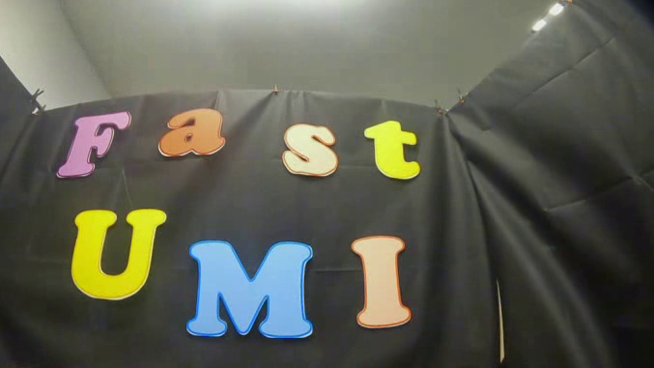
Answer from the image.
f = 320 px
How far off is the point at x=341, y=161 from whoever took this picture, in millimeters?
1024 millimeters
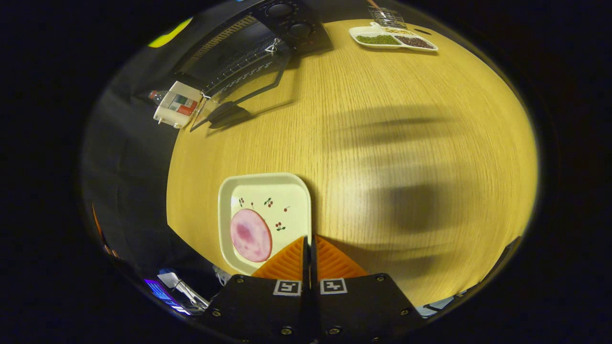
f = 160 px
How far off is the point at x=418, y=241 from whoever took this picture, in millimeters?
99 millimeters
